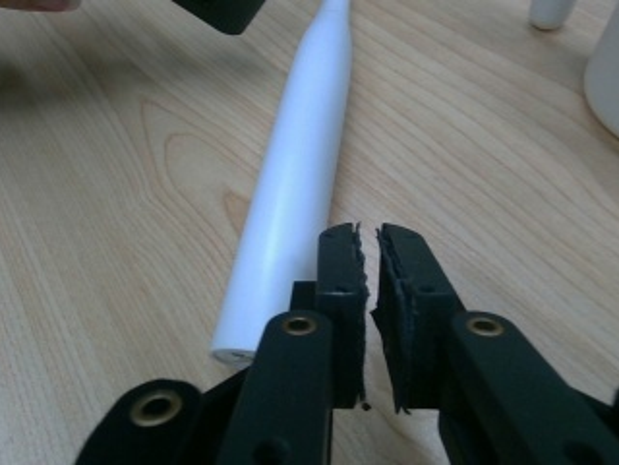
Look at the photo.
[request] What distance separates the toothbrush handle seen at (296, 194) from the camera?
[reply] around 12.8 centimeters
